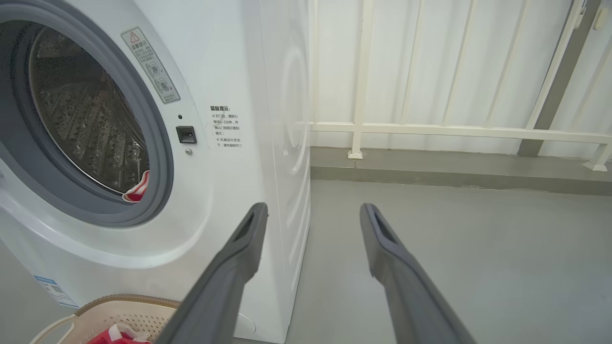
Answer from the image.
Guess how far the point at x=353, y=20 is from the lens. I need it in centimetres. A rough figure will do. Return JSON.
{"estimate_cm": 101}
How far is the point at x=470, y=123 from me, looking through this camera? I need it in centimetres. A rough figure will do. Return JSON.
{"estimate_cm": 115}
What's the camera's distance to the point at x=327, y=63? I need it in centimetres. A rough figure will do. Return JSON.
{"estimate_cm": 111}
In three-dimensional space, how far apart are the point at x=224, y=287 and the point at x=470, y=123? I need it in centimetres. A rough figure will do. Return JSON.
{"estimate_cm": 142}
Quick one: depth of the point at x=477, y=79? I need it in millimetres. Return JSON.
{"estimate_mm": 1054}
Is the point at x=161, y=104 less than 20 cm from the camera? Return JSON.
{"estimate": false}
